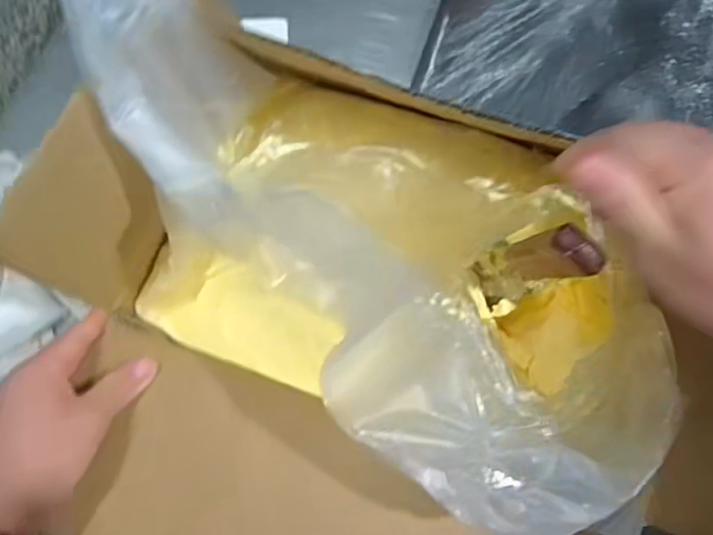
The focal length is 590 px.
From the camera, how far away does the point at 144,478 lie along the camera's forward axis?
0.419 meters

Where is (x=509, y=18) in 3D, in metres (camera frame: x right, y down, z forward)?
(0.181, -0.293, 0.649)

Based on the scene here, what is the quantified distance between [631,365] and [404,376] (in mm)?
146

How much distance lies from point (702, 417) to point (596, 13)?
501 mm

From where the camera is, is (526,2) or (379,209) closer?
(379,209)

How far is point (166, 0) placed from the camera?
15.74 inches

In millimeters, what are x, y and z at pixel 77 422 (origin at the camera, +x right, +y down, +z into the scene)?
(-165, 90, 392)

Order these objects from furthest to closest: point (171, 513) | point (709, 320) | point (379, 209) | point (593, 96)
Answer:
point (593, 96), point (171, 513), point (379, 209), point (709, 320)

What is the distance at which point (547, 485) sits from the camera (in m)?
0.331

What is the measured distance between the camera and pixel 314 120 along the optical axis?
501 millimetres

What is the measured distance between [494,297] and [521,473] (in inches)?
7.47

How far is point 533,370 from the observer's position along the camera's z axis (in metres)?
0.486

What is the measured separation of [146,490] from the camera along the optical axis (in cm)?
41.8

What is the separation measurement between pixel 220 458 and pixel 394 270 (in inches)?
7.13

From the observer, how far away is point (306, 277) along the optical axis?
0.305m

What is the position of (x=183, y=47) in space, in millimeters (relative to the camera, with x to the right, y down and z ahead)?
(-119, -156, 413)

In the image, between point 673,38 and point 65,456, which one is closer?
point 65,456

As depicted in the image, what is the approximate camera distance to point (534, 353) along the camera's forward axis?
494 mm

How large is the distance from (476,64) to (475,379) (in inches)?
16.67

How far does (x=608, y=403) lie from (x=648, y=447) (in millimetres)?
41

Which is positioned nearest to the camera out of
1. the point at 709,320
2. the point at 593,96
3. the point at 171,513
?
the point at 709,320

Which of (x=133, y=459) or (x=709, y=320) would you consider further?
(x=133, y=459)

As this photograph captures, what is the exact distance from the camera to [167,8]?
0.398m
